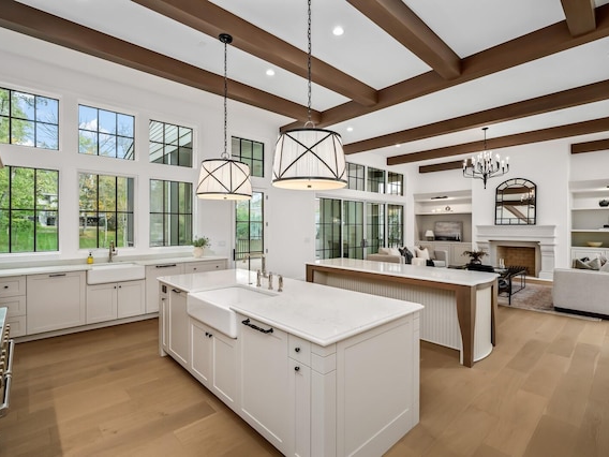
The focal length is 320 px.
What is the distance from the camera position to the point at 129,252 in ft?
15.9

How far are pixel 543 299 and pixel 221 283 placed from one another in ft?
18.9

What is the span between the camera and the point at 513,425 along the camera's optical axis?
7.12 ft

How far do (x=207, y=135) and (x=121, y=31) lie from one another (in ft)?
7.37

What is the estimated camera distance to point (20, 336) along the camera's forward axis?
150 inches

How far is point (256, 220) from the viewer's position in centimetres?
629

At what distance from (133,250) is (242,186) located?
8.91ft

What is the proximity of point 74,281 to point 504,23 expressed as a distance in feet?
18.3

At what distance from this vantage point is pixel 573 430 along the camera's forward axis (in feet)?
6.86

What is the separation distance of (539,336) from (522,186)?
5.26 meters

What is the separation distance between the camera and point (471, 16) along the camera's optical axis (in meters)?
2.94

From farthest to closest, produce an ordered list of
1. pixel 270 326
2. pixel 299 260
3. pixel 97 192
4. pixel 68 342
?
1. pixel 299 260
2. pixel 97 192
3. pixel 68 342
4. pixel 270 326

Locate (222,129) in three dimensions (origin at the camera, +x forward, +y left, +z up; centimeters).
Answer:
(576, 145, 176)

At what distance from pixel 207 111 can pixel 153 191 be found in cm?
166

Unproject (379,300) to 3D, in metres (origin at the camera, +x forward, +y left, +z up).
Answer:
(2.31, -0.55, -0.53)

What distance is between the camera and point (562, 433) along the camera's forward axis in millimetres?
2065

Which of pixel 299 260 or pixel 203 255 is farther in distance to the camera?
pixel 299 260

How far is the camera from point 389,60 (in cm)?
382

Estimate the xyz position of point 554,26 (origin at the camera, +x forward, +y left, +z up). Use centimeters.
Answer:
(296, -241, 194)

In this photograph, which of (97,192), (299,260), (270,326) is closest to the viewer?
(270,326)

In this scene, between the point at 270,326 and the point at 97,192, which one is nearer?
the point at 270,326

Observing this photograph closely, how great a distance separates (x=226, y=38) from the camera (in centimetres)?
313

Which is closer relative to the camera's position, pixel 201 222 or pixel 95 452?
pixel 95 452
